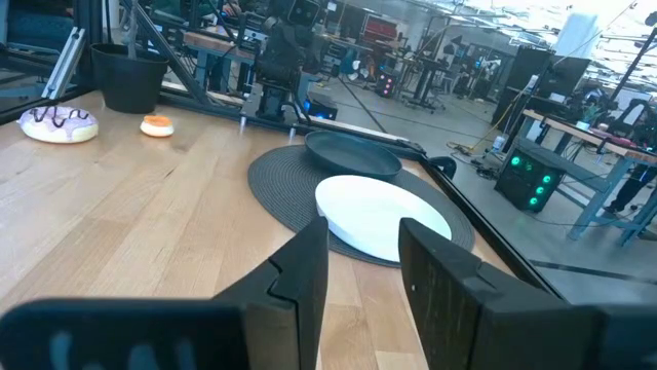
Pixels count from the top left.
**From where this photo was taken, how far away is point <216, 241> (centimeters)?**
35.1 centimeters

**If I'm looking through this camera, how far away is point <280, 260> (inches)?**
2.9 inches

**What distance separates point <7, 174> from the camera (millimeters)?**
357 millimeters

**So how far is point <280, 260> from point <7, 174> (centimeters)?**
44.2 centimeters

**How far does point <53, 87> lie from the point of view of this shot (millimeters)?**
557 millimeters

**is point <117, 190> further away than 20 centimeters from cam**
yes

